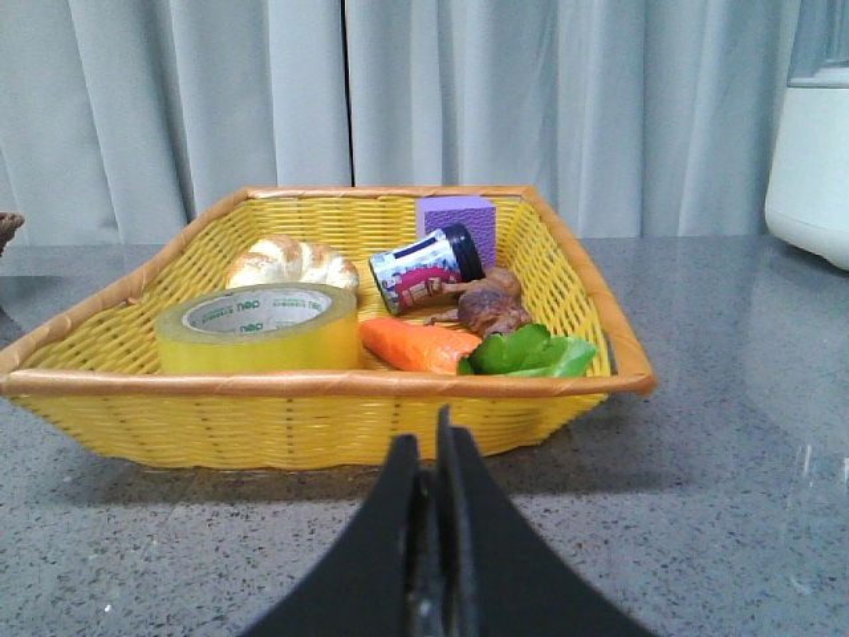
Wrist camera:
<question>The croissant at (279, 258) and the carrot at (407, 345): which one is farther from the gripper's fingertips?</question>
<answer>the croissant</answer>
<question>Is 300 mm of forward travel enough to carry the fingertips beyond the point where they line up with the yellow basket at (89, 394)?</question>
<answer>yes</answer>
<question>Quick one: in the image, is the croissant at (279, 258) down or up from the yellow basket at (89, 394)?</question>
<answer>up</answer>
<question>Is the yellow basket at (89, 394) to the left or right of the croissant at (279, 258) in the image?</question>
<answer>left</answer>
